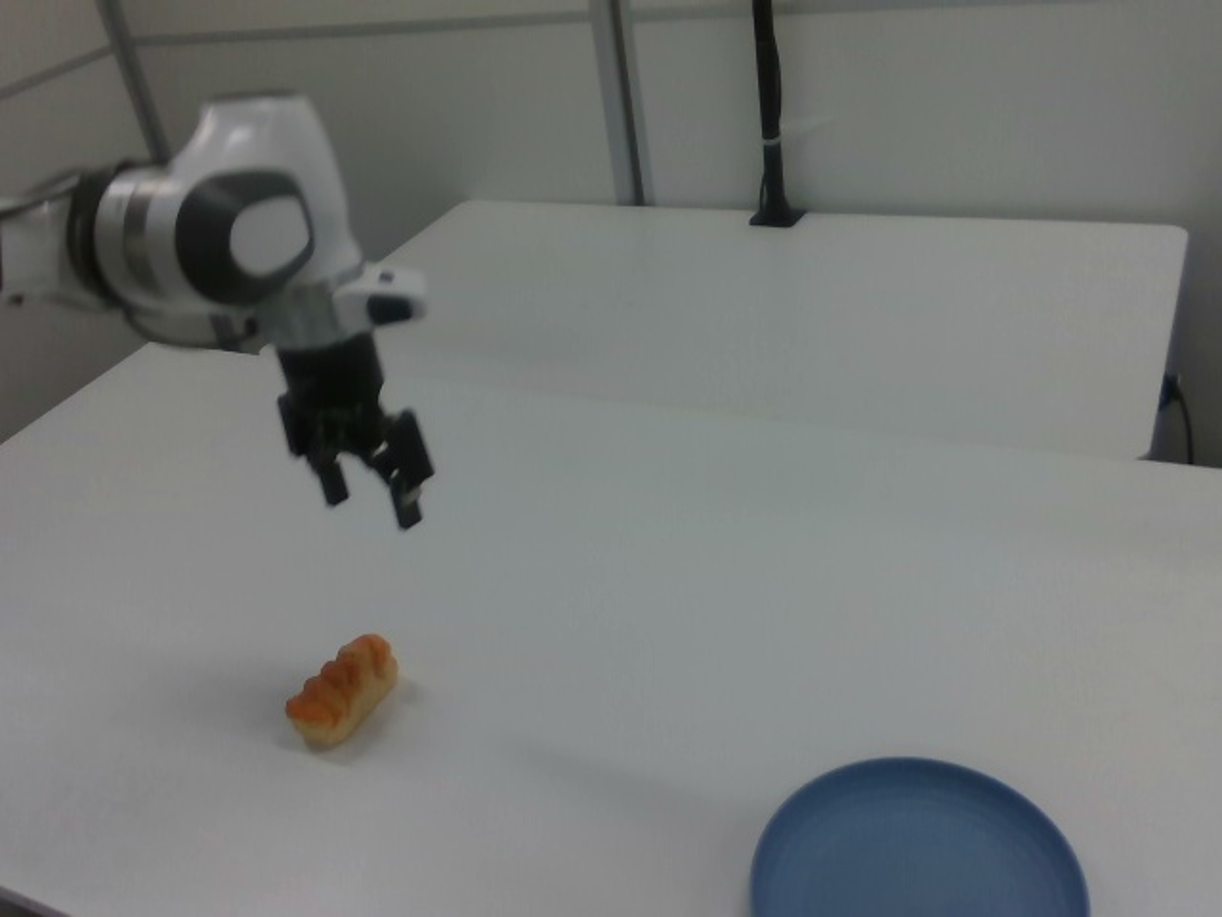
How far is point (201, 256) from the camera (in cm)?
73.1
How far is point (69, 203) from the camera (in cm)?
76.6
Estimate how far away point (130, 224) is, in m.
0.739
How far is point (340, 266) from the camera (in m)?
0.845
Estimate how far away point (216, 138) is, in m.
0.765
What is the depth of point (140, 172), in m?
0.766
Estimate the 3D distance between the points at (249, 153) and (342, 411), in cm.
21.8
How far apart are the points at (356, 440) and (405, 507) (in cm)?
6.6
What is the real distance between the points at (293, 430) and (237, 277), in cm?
24.0
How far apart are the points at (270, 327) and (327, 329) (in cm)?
4.3
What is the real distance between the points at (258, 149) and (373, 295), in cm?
13.1
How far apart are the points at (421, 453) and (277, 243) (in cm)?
20.6
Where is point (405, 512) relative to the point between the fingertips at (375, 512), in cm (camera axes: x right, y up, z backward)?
3.3, 0.2, 4.3
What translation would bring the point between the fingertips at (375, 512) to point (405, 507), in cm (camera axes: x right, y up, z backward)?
3.4, 0.7, 4.7
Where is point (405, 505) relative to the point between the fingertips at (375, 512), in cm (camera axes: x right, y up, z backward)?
3.4, 0.8, 4.8
